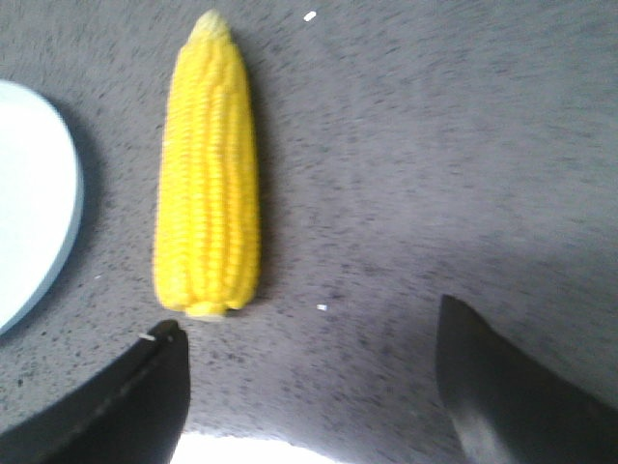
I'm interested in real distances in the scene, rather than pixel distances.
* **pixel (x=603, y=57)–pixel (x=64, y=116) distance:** 33.6 centimetres.
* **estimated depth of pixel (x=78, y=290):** 27.6 centimetres.
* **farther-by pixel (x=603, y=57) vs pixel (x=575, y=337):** 4.7 centimetres.
